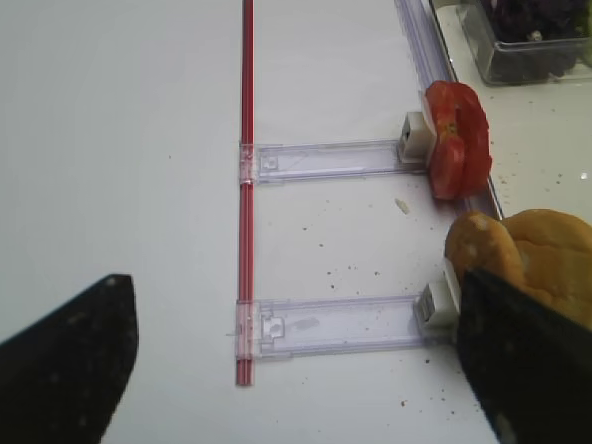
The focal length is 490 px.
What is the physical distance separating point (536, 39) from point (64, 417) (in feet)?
1.547

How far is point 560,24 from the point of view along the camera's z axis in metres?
0.430

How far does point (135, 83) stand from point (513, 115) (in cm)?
34.5

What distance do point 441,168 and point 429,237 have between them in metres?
0.052

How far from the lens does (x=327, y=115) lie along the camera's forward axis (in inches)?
17.02

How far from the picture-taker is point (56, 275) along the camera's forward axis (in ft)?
1.196

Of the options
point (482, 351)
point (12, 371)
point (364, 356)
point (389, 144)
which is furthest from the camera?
point (389, 144)

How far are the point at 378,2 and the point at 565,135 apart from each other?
233 mm

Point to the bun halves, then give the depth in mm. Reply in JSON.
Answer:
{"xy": [534, 261], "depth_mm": 284}

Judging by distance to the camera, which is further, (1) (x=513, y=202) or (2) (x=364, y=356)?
(1) (x=513, y=202)

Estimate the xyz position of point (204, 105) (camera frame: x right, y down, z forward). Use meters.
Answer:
(-0.084, -0.107, 0.444)

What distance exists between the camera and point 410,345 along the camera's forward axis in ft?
1.080

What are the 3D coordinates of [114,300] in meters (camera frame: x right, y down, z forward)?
(-0.039, 0.017, 0.107)

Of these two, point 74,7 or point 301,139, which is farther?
point 74,7

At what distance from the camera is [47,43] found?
1.623ft

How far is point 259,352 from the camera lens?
330mm

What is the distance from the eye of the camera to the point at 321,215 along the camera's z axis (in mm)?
382

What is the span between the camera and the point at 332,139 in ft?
1.373
